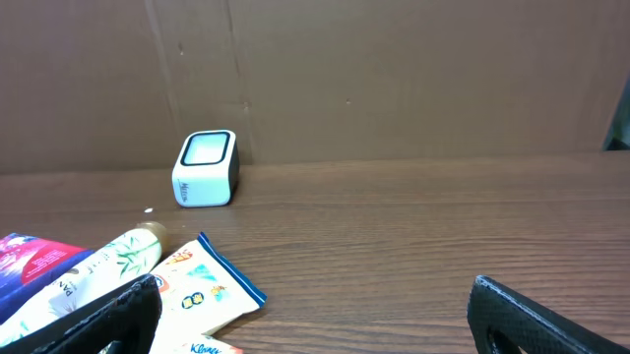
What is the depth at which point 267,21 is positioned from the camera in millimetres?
536

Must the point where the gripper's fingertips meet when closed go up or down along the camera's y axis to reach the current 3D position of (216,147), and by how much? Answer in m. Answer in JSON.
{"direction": "up", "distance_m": 0.082}

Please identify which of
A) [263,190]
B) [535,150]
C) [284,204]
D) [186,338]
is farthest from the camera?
[535,150]

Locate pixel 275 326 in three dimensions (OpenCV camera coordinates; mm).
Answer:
(-34, 141, 296)

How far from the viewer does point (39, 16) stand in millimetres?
558

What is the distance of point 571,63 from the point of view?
0.53 metres

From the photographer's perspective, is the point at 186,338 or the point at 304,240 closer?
the point at 186,338

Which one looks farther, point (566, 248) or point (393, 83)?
point (393, 83)

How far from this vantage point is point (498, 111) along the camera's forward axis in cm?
57.2

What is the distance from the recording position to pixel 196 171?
0.49 metres

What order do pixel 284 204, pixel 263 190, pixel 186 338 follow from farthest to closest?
pixel 263 190
pixel 284 204
pixel 186 338

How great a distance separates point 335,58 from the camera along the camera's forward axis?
1.821 feet

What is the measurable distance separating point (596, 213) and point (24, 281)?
0.66 m

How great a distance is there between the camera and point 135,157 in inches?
26.43

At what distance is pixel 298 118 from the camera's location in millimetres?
606

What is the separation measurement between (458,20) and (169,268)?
550 mm

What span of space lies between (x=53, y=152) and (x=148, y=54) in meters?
0.33

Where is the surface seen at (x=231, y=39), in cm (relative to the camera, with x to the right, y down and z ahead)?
(-14.0, -23.7, 55.4)

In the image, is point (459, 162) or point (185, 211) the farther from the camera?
point (459, 162)

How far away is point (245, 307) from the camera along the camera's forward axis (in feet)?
0.97

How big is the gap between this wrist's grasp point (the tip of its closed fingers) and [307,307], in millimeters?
239

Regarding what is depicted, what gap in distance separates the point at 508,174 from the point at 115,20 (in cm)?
72.6

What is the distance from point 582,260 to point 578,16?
39.7 centimetres

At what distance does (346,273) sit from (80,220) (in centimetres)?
43.1

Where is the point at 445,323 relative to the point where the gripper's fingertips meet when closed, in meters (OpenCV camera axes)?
(0.120, 0.098, 0.191)

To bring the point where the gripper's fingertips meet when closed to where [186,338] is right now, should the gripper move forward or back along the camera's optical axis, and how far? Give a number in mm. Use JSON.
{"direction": "forward", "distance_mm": 170}

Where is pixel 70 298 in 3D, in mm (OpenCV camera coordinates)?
(-195, 99, 255)
